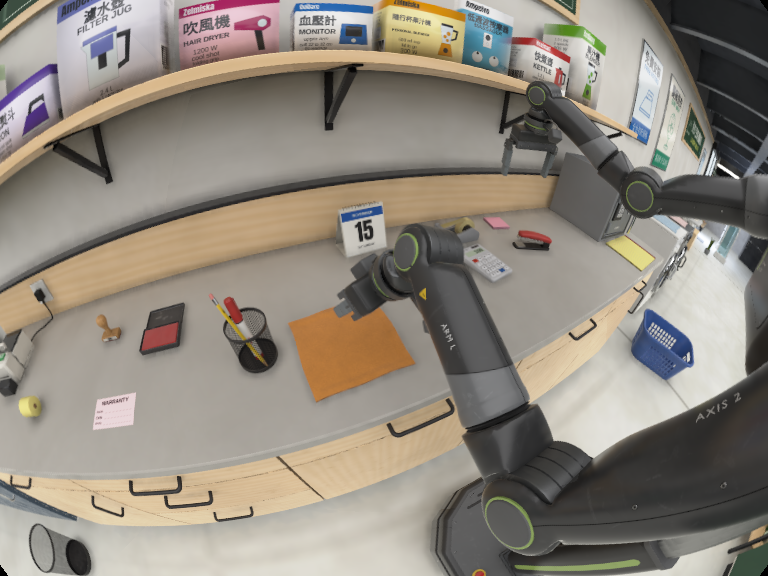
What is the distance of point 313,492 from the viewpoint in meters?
0.738

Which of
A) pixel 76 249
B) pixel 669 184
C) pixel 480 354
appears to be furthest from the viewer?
pixel 76 249

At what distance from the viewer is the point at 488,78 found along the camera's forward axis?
1.658 ft

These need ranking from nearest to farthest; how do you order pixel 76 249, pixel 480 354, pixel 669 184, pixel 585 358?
pixel 480 354
pixel 669 184
pixel 76 249
pixel 585 358

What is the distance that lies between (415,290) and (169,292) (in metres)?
0.712

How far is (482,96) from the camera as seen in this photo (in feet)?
2.583

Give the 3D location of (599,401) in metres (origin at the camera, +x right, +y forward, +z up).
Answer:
(1.335, 1.316, -0.703)

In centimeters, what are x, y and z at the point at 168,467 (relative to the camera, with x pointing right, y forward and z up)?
(-36.3, 31.5, -30.2)

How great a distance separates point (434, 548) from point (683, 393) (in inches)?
88.06

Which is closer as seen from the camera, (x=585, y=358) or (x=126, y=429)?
(x=126, y=429)

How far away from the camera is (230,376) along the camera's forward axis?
47.4 cm

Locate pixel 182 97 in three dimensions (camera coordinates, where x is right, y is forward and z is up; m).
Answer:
(-0.497, 0.467, 0.470)

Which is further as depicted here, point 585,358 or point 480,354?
point 585,358

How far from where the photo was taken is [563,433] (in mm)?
1192

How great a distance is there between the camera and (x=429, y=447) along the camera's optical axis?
2.790ft

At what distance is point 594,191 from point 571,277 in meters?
0.503

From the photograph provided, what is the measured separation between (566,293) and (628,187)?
1.318ft

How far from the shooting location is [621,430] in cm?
114.2

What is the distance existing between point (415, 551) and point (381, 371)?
0.976 m

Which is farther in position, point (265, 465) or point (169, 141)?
point (169, 141)

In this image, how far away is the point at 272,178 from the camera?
720 millimetres

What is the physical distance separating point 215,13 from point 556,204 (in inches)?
56.10

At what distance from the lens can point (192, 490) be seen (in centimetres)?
44.4
